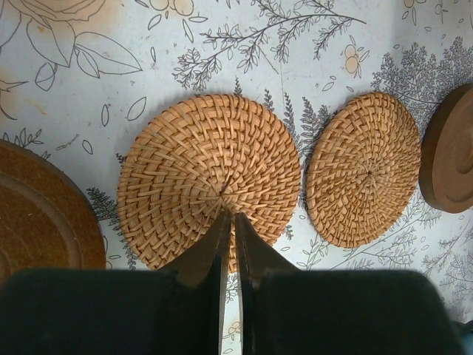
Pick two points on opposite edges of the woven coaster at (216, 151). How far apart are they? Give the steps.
Physical span ≈ 9.4 cm
Edge pixels: (117, 195), (297, 157)
Span in pixels = √((297 − 117)² + (195 − 157)²) = 184 px
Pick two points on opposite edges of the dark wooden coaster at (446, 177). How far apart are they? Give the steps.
Physical span ≈ 9.2 cm
Edge pixels: (446, 97), (446, 211)
Span in pixels = 211 − 97 = 114 px
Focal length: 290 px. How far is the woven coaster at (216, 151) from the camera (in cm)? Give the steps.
Distance from the camera = focal length × physical span ÷ span in pixels = 290 × 9.4 ÷ 184 = 14.8 cm
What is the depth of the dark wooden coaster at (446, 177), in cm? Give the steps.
Distance from the camera = focal length × physical span ÷ span in pixels = 290 × 9.2 ÷ 114 = 23.4 cm
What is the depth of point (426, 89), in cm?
20.8
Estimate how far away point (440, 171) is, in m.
0.22
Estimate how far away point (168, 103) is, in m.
0.13
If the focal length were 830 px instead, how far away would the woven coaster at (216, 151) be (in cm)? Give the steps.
Distance from the camera = focal length × physical span ÷ span in pixels = 830 × 9.4 ÷ 184 = 42.4 cm
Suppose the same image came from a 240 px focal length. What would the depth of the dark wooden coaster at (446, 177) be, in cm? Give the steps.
Distance from the camera = focal length × physical span ÷ span in pixels = 240 × 9.2 ÷ 114 = 19.4 cm
